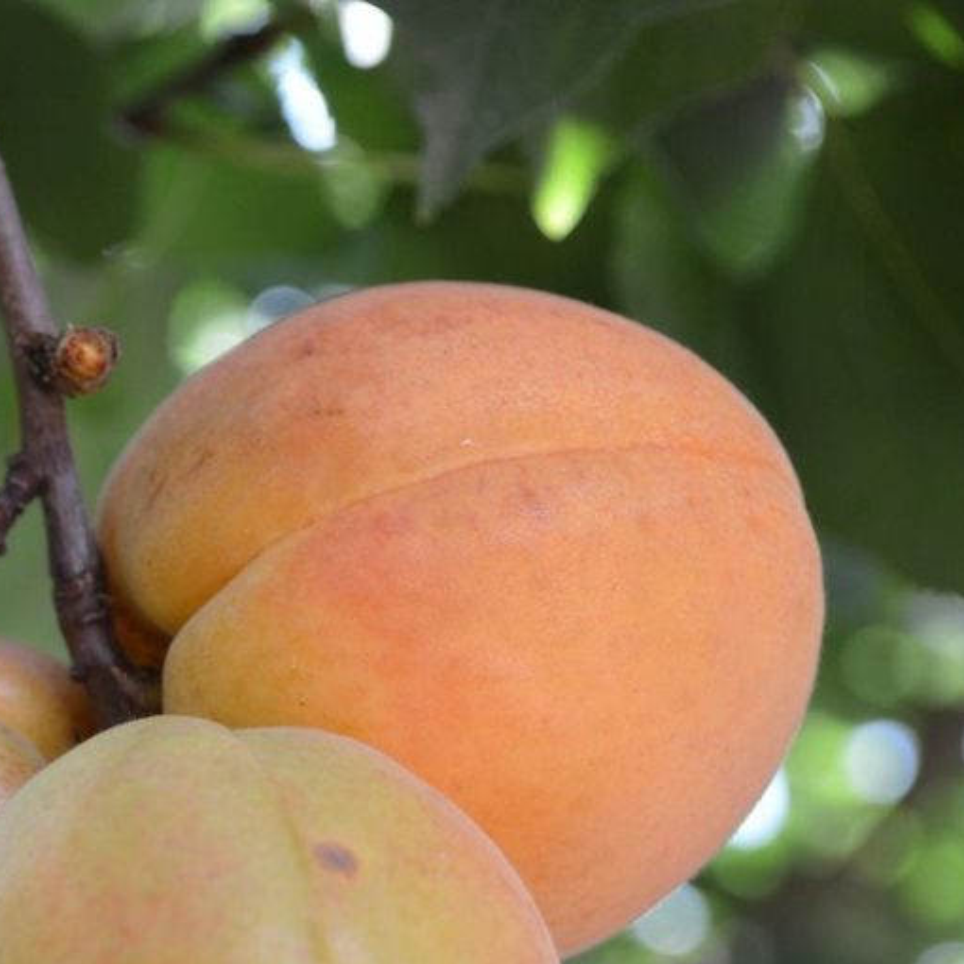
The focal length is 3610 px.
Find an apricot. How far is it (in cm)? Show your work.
Pixel: (490, 575)
Edges: (157, 414), (794, 719)
Size in pixels = √((794 - 157)² + (719 - 414)²) = 706 px
Physical size ≈ 5.0 cm
Distance = focal length · physical size / size in pixels = 3610 · 5.0 / 706 = 25.6 cm
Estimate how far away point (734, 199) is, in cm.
36.1
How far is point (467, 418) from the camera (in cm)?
25.5
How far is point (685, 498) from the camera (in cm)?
25.6
